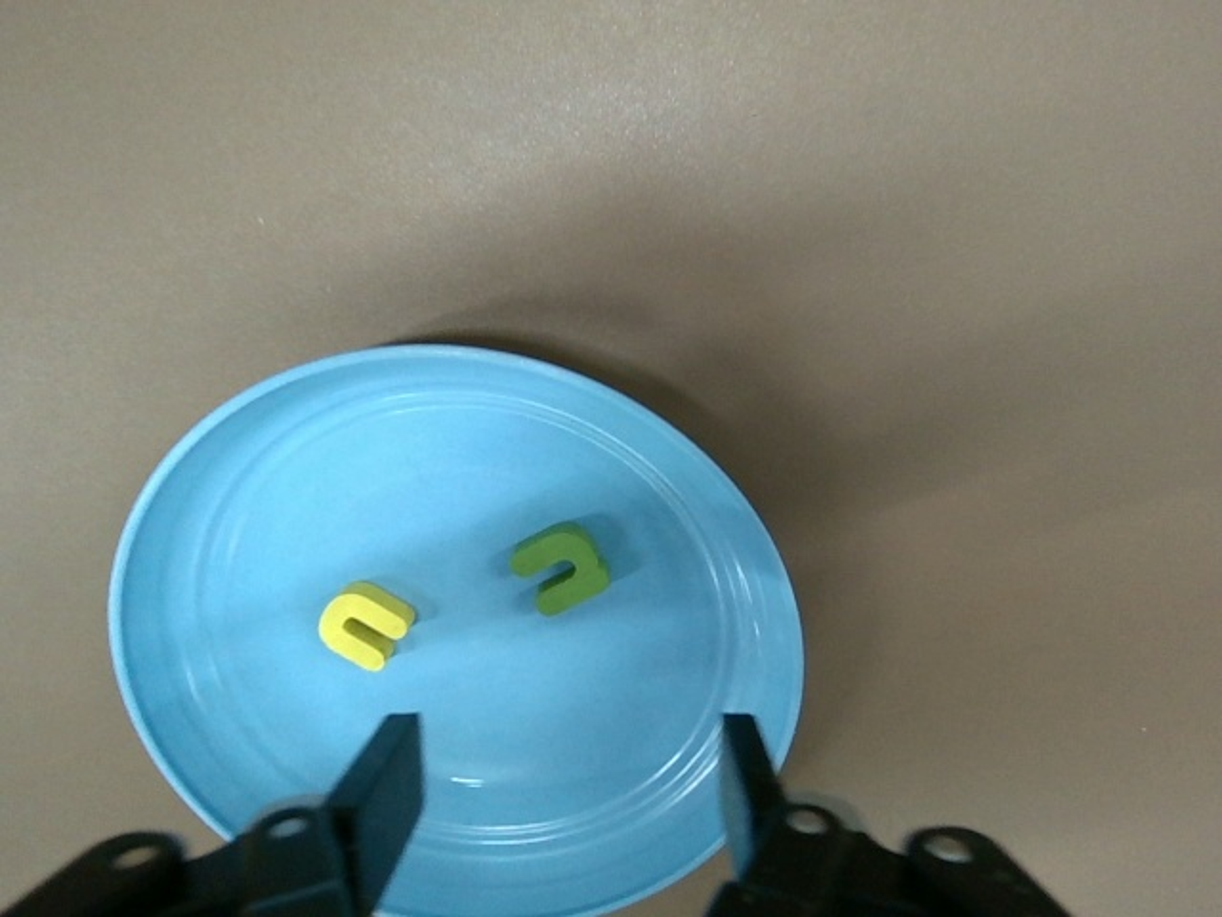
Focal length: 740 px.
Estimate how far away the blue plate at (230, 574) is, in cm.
20.5
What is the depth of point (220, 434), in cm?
19.0
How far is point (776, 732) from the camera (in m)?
0.218
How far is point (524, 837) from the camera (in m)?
0.248
